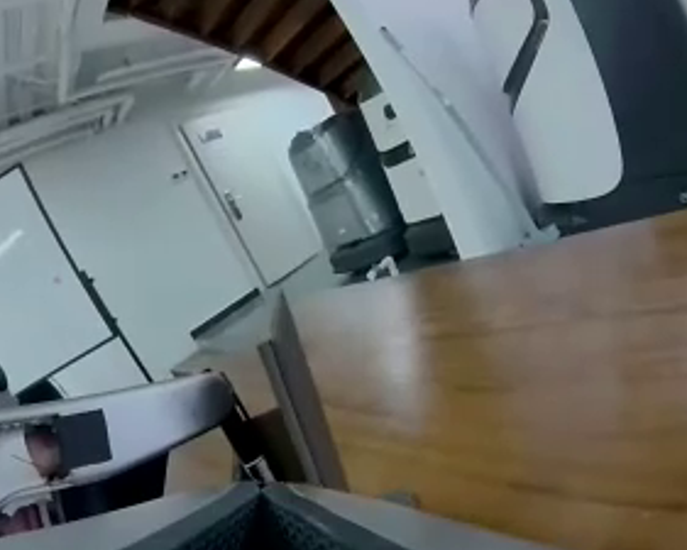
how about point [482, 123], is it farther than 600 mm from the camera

yep

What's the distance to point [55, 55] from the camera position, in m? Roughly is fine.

1.84

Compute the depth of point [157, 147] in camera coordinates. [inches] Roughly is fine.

121

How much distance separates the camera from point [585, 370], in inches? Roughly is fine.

10

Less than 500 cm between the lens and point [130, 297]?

yep

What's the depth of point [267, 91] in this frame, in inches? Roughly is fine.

156

